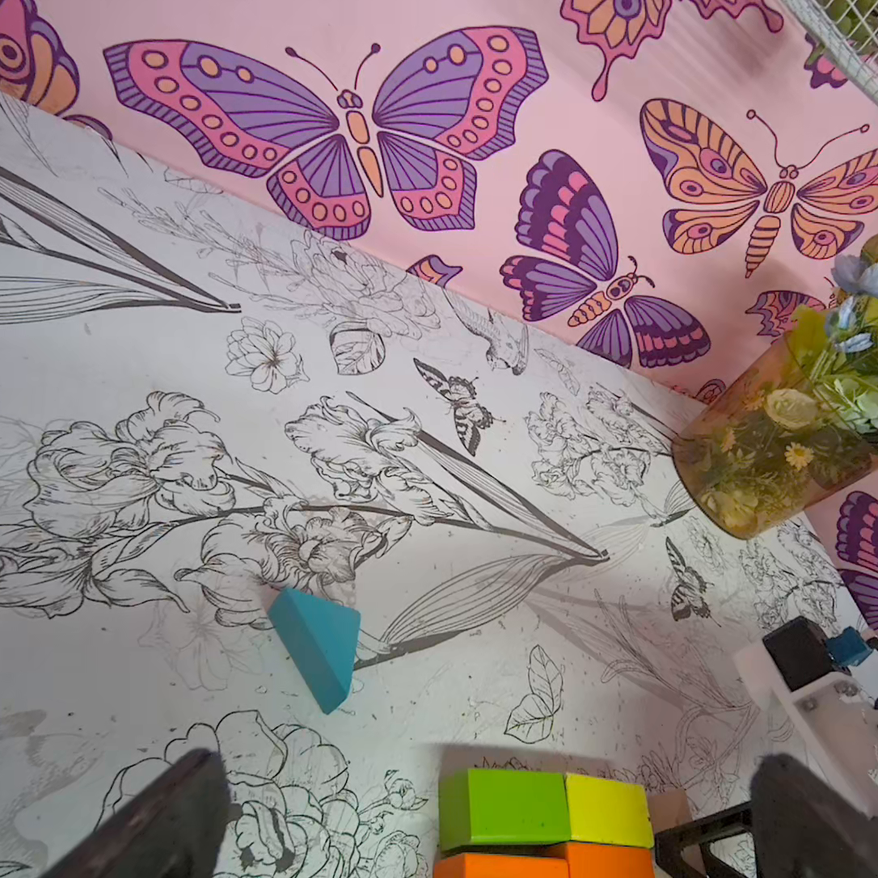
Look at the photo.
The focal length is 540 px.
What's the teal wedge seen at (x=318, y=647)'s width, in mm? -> 39 millimetres
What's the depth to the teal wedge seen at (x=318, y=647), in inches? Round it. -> 10 inches
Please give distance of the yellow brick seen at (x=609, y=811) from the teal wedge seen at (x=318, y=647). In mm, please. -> 180 millimetres
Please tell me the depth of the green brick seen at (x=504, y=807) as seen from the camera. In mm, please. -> 267 millimetres
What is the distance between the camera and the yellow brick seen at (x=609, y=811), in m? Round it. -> 0.30 metres
